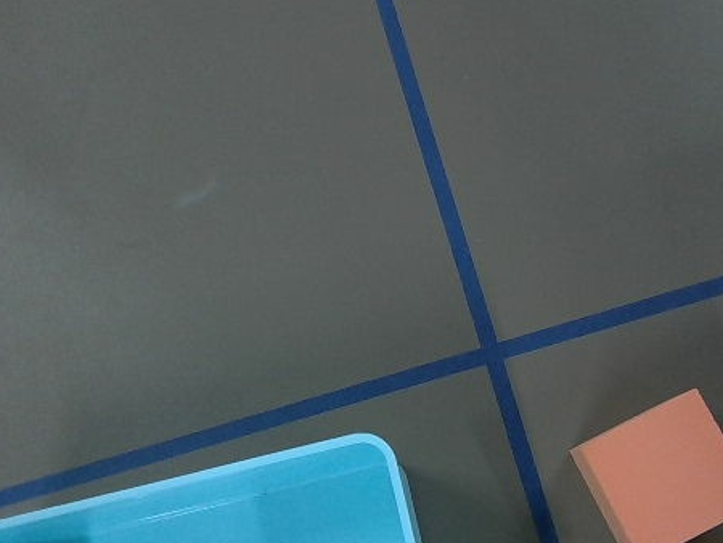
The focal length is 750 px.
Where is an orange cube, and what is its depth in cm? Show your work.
Pixel: (665, 481)
Endpoints: (634, 418), (696, 536)
Size in pixels = √((696 - 634)² + (536 - 418)²) = 133 px
Real size ≈ 6.1 cm
Distance from the camera = focal length · real size / size in pixels = 750 · 6.1 / 133 = 34.4 cm
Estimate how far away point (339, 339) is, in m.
0.429
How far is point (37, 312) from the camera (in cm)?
44.3
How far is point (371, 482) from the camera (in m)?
0.415
